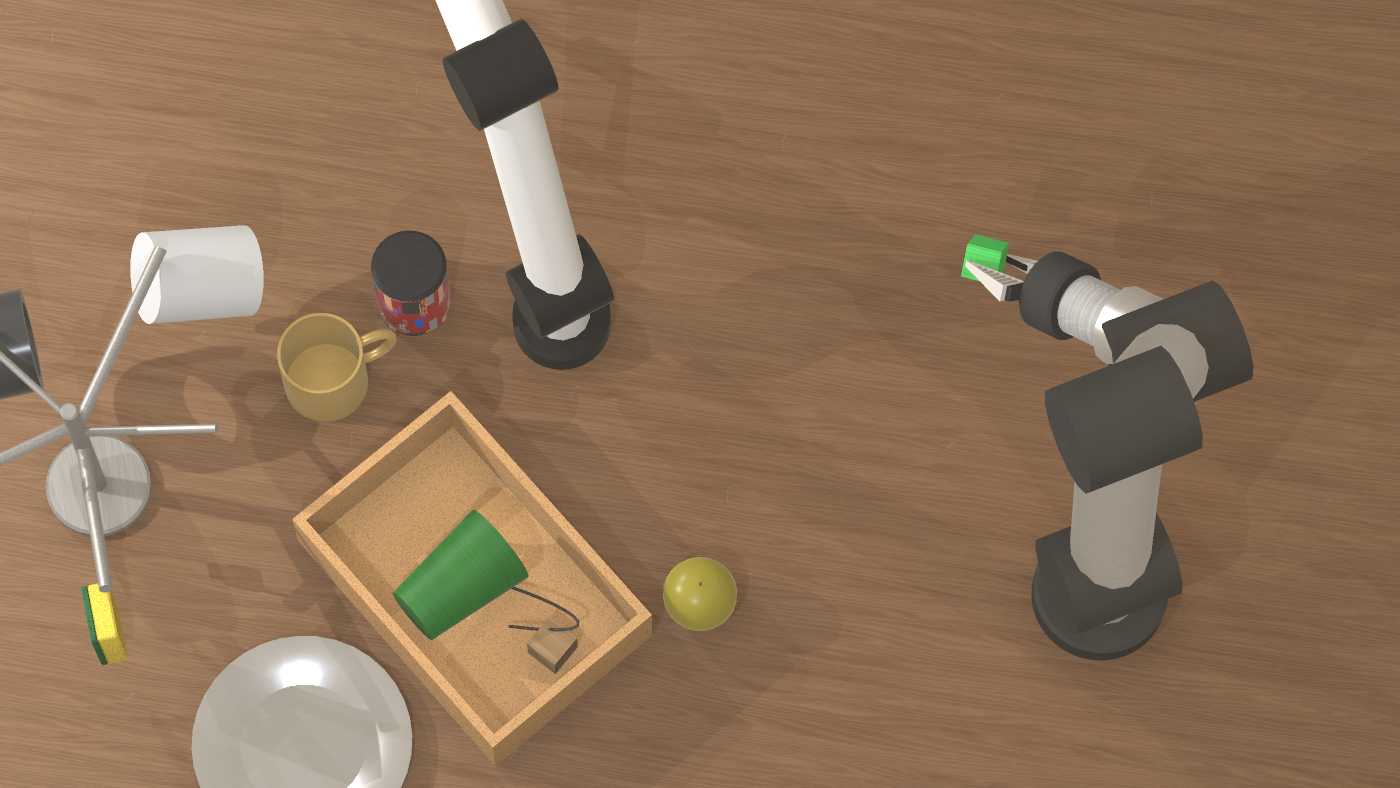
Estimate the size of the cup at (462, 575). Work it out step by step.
Physical size ≈ 11.7 cm
Edge pixels: (411, 620), (504, 540)
Size in the image = √((504 - 411)² + (620 - 540)²) = 123 px
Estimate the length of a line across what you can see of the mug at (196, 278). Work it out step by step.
Physical size ≈ 8.7 cm
Edge pixels: (193, 229), (200, 319)
Size in the image = √((200 - 193)² + (319 - 229)²) = 90 px
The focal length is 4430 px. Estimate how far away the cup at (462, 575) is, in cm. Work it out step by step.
Depth = focal length × physical size / size in the image = 4430 × 11.7 / 123 = 421.4 cm
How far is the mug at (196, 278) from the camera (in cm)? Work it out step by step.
Depth = focal length × physical size / size in the image = 4430 × 8.7 / 90 = 428.2 cm
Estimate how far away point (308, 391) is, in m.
4.308
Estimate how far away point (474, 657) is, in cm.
431.4
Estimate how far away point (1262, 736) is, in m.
4.300
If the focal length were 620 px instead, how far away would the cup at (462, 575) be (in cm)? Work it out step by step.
Depth = focal length × physical size / size in the image = 620 × 11.7 / 123 = 59.0 cm
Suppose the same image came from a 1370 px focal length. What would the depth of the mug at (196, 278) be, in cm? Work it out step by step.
Depth = focal length × physical size / size in the image = 1370 × 8.7 / 90 = 132.4 cm
